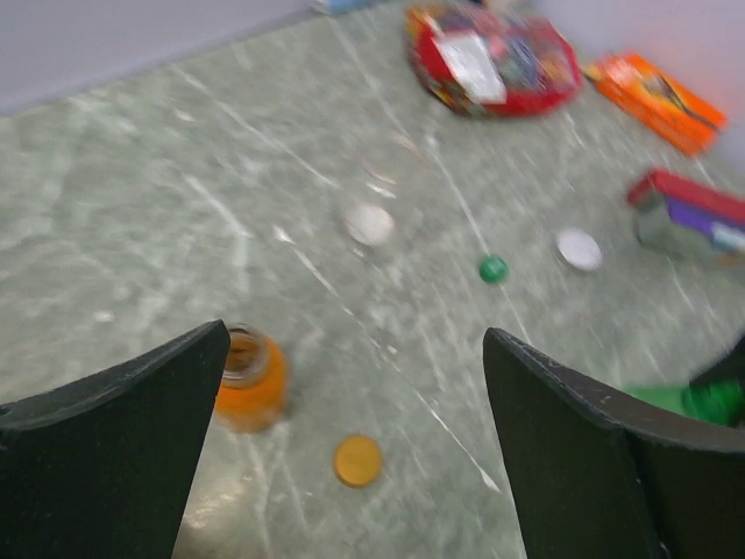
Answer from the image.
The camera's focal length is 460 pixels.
To set a cup down as far from the open orange bottle seen at column 248, row 381 as possible, which side of the image should it go on, left or right? -> right
Does the open orange bottle seen at column 248, row 381 fall inside the left half of the frame? -> yes
